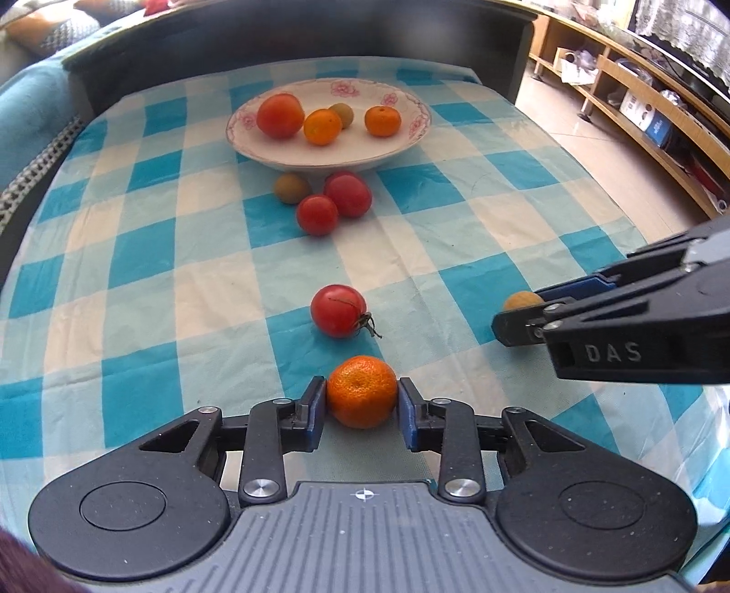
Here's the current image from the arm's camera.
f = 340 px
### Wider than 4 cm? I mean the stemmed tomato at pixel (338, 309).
No

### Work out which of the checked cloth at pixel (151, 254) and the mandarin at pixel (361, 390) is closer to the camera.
The mandarin

